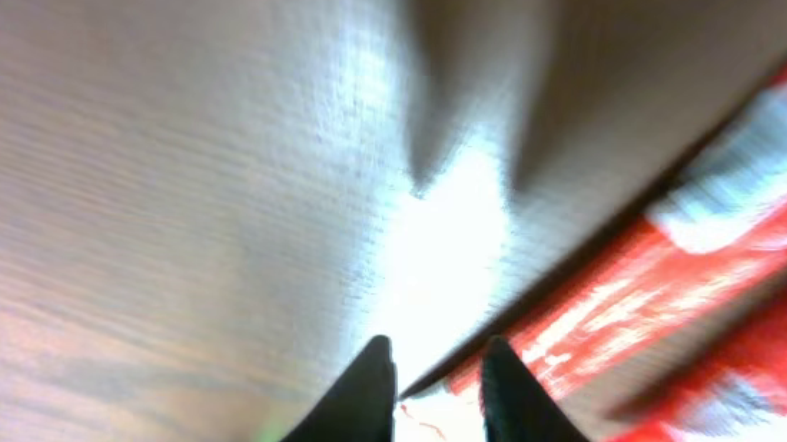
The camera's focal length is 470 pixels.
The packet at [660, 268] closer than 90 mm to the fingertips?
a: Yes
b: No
a
